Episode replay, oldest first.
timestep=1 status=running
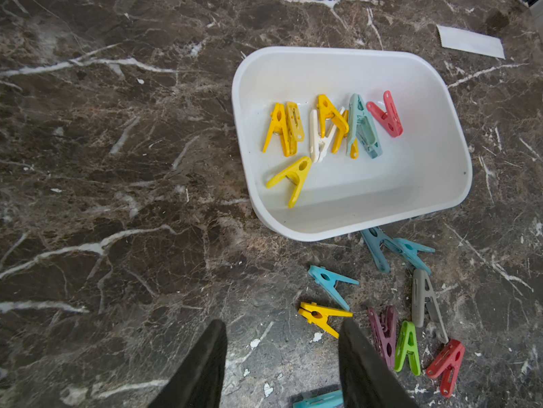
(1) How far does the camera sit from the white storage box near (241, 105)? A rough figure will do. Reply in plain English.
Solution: About 0.19 m.
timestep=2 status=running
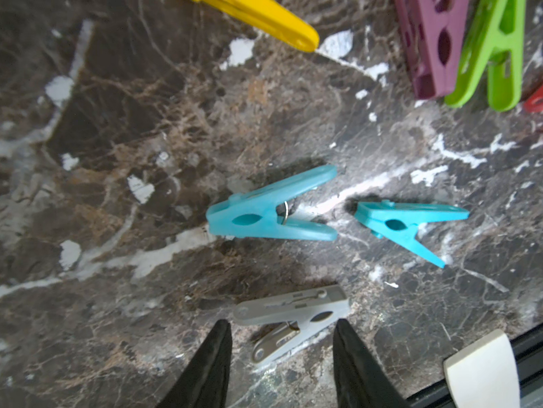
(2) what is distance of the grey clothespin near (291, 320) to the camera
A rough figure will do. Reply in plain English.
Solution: I'd estimate 0.11 m.
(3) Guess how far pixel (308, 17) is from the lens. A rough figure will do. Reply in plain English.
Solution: Around 0.09 m.
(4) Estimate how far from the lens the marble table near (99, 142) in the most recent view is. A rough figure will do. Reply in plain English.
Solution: About 0.09 m from the camera.
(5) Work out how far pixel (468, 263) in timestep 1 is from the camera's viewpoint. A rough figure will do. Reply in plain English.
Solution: 0.29 m from the camera.
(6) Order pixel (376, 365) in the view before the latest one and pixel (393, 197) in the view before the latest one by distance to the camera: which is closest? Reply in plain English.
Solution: Pixel (376, 365) in the view before the latest one is closer to the camera.
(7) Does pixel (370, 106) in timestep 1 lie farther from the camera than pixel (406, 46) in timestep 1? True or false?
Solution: False.
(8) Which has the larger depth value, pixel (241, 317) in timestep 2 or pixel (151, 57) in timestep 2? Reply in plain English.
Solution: Pixel (241, 317) in timestep 2 is further away.
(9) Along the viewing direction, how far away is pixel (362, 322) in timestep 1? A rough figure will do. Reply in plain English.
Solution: Around 0.24 m.
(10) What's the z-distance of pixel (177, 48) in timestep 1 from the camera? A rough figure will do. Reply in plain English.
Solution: About 0.25 m.
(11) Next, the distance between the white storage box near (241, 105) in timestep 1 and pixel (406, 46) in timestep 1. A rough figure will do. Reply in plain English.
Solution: Close to 0.31 m.
